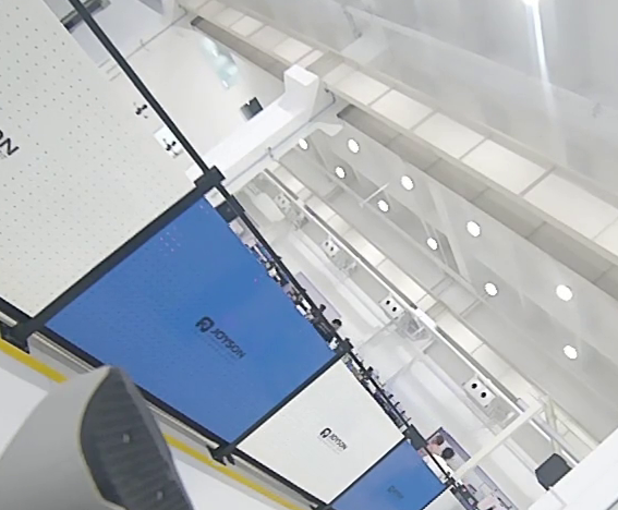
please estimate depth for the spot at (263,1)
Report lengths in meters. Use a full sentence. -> The spot at (263,1) sits 15.968 m from the camera.
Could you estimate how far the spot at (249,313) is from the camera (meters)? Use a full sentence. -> The camera is separated from the spot at (249,313) by 3.014 m.
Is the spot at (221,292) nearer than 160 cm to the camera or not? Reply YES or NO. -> NO
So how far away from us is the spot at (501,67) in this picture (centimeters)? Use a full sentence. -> The estimated depth of the spot at (501,67) from the camera is 1034.0 cm.
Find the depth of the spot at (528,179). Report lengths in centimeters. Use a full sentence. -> From the viewpoint of this photo, the spot at (528,179) is 975.3 cm away.
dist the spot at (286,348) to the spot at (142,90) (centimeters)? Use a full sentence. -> The spot at (286,348) and the spot at (142,90) sit about 158.6 cm from each other.
